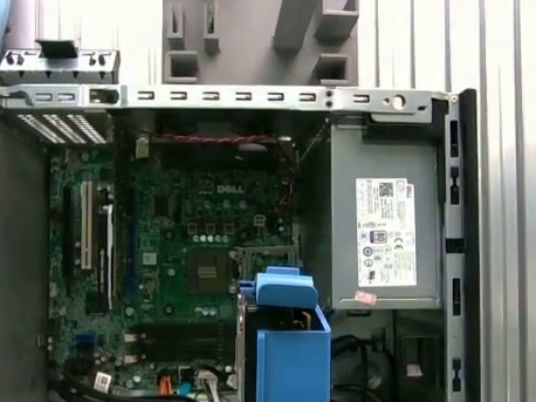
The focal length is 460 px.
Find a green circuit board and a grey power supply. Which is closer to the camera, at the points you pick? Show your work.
Green circuit board: pixel (190, 243), depth: about 46.7 cm
Grey power supply: pixel (387, 229), depth: about 33.3 cm
Compare the depths: 33.3 < 46.7
Answer: grey power supply
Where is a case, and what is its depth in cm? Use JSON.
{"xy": [224, 95], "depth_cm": 31.4}
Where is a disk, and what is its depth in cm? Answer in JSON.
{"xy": [293, 359], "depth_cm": 12.4}
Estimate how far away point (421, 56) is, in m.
0.495
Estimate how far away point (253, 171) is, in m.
0.469
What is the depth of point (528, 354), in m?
0.497
